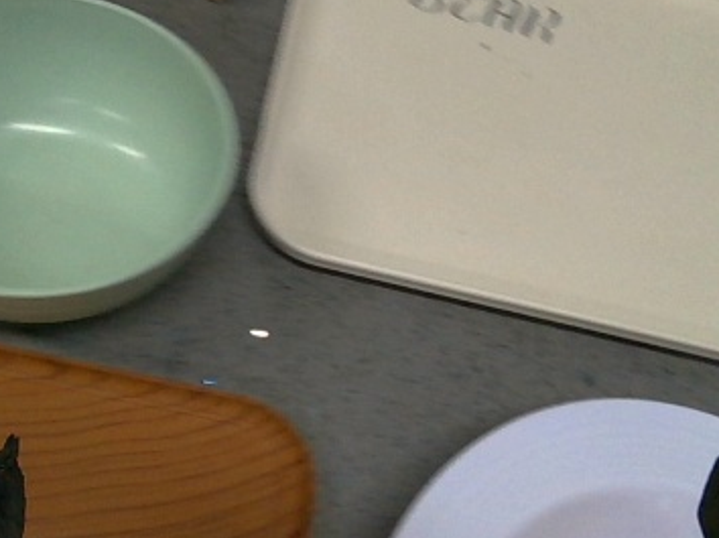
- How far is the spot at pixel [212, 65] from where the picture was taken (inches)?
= 15.4
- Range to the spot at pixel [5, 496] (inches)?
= 3.4
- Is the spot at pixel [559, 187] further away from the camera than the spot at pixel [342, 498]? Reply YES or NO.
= YES
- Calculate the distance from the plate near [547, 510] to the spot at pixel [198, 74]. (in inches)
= 8.0
